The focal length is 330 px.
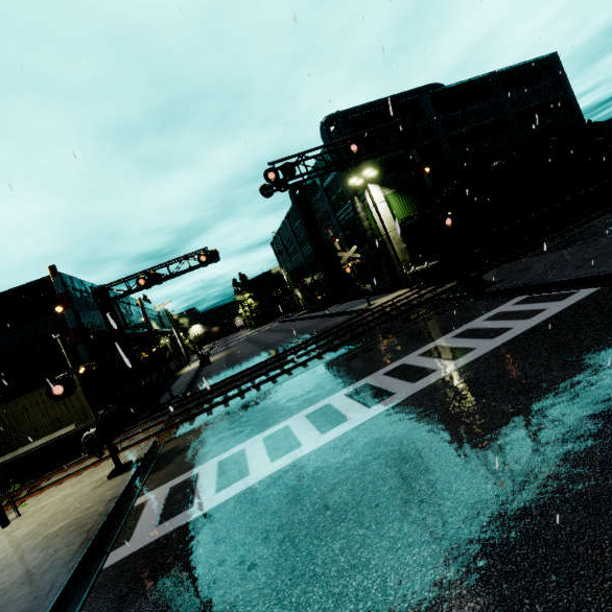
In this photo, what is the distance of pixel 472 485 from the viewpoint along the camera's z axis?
15.6 feet

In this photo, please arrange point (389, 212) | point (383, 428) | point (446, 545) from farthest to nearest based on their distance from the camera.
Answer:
point (389, 212), point (383, 428), point (446, 545)

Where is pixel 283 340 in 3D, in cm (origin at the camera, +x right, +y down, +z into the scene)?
(-220, 337, 3217)

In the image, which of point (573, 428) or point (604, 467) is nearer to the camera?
point (604, 467)

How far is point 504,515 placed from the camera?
13.4 feet

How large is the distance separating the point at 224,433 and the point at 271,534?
6707 millimetres

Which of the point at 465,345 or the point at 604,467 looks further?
the point at 465,345

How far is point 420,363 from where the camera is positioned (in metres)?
10.3

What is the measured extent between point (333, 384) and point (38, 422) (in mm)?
16008

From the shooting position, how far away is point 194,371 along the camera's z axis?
124 ft

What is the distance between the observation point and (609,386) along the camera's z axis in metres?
5.58

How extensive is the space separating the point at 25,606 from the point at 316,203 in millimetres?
37676

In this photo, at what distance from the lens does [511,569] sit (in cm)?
345

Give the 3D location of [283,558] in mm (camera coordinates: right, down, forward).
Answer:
(-332, 3661, 4869)

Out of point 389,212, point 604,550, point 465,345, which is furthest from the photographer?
point 389,212

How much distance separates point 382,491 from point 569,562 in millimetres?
2521

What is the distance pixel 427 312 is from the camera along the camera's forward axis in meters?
17.0

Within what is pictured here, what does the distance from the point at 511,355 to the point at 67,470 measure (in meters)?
18.8

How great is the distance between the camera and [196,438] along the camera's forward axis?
41.5 feet

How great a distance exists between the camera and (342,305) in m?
39.9

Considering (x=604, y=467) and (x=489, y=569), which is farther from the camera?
(x=604, y=467)

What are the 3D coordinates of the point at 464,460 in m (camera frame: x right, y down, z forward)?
(2.47, 2.41, 5.31)

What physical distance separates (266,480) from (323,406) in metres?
3.35
